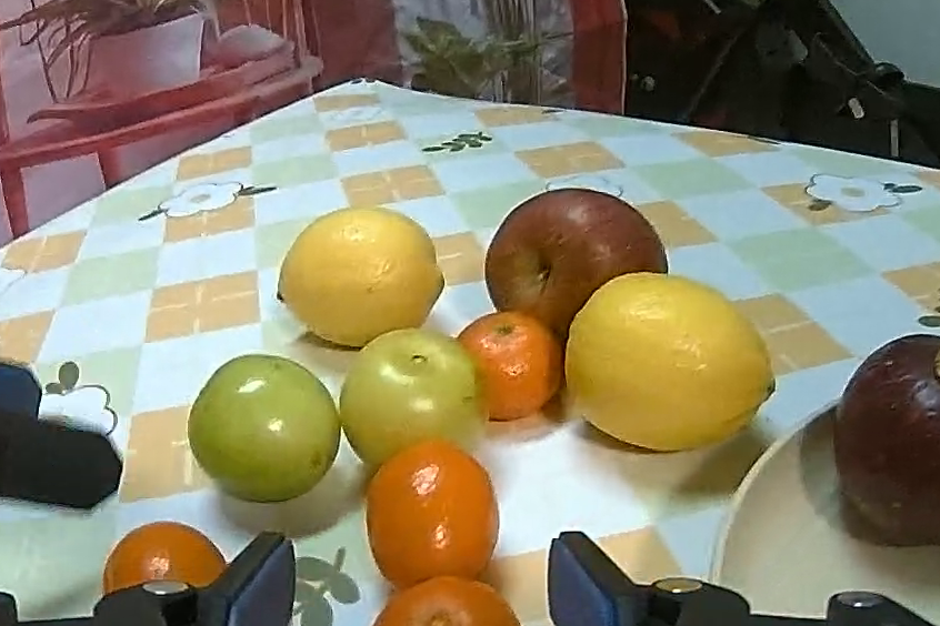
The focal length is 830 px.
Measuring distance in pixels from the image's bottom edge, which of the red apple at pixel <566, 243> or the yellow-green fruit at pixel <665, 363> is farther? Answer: The red apple.
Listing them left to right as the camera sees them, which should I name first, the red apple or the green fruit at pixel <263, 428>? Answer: The green fruit.
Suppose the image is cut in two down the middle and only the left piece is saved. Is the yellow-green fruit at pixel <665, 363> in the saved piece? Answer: No.
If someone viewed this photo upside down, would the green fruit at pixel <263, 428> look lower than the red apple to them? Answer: No.
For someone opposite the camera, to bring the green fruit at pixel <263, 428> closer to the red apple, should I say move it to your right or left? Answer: Left.
